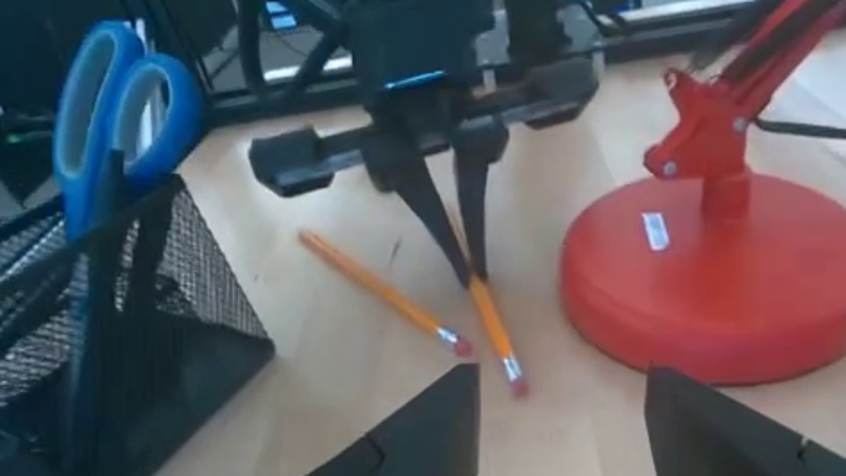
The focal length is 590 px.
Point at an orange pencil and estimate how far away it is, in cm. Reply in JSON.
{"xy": [321, 247], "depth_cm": 37.1}
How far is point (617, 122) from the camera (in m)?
0.47
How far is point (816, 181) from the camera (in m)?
0.36
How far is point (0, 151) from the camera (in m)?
0.60
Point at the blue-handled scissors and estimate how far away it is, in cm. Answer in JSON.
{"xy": [118, 77], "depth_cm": 22.9}
